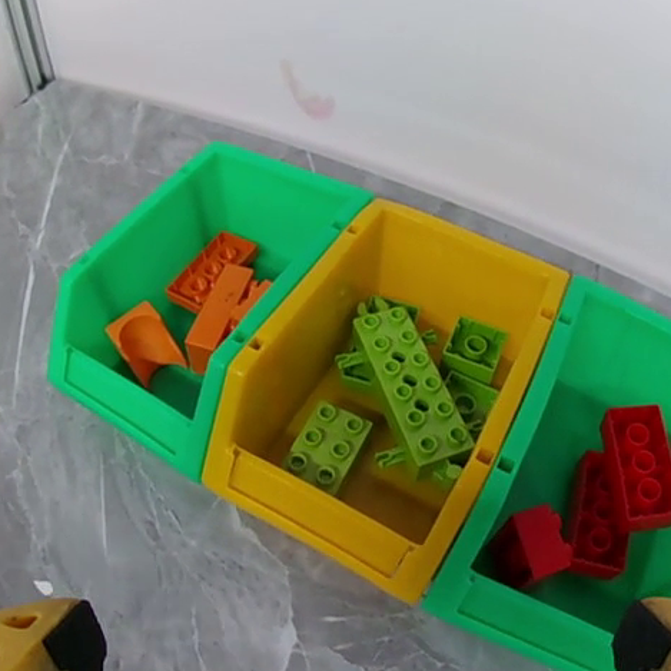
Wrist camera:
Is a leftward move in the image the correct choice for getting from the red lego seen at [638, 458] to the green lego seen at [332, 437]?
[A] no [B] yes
[B] yes
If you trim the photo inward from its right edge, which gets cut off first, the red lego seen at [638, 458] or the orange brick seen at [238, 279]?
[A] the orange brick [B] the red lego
[B] the red lego
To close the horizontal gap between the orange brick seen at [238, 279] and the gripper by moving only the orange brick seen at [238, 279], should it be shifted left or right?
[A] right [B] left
[A] right
